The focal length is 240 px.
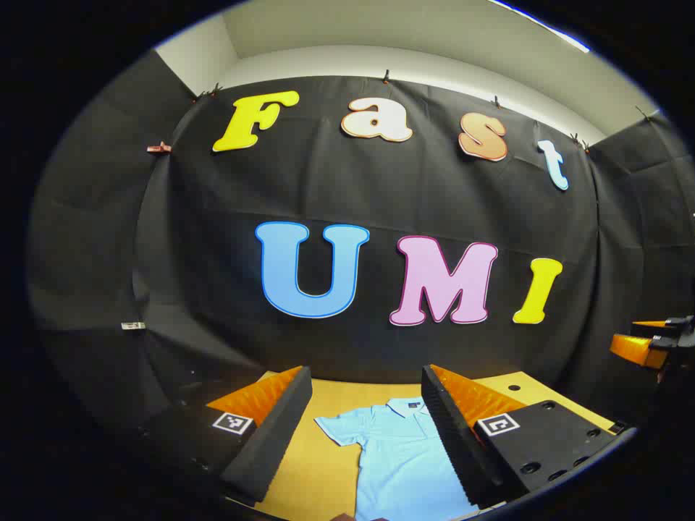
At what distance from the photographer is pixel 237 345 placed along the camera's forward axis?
718 mm

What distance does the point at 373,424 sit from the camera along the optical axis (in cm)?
50.9

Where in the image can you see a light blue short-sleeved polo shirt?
[399, 456]

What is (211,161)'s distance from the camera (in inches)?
24.86

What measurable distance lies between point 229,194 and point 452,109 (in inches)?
36.03

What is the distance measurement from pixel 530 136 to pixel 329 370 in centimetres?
139.1

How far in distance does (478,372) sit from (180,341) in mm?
1147

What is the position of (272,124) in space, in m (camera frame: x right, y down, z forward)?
(-0.270, -0.527, 0.640)

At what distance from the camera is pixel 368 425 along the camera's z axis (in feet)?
1.640

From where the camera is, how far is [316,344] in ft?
2.301

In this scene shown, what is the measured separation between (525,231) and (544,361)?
67.7 cm

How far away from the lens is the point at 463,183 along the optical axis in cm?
64.7

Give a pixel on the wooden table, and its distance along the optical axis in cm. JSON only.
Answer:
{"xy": [334, 398], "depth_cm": 65.9}

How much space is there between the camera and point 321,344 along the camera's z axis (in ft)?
2.301

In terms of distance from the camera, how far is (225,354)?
0.719 meters

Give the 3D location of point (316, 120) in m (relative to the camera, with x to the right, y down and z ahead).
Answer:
(-0.117, -0.538, 0.649)
